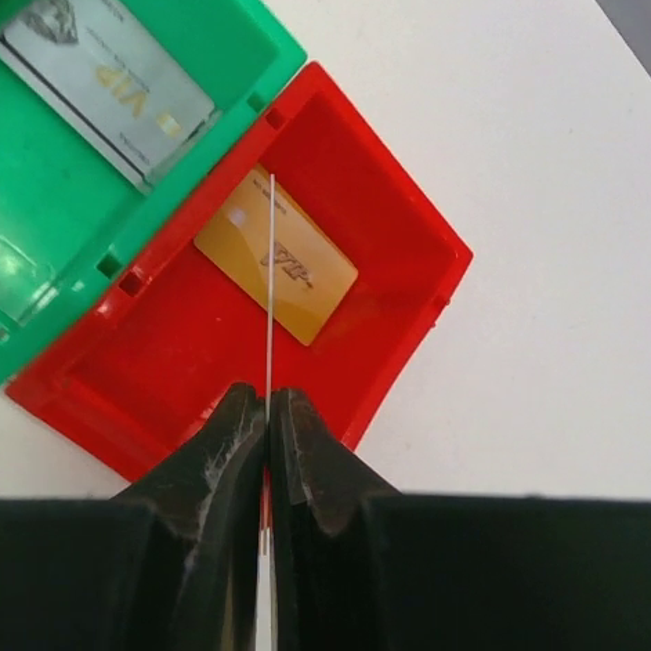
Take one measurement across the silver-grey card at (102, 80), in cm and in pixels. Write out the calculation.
Actual span ≈ 5.7 cm
Edges: (65, 118), (149, 34)
Apparent span = √((149 - 65)² + (118 - 34)²) = 119 px
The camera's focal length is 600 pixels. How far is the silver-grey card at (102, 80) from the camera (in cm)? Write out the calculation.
Depth = focal length · actual span / apparent span = 600 · 5.7 / 119 = 28.7 cm
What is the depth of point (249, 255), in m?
0.31
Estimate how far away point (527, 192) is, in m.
0.42
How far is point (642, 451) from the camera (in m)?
0.47
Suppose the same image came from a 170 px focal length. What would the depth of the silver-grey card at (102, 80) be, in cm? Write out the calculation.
Depth = focal length · actual span / apparent span = 170 · 5.7 / 119 = 8.1 cm
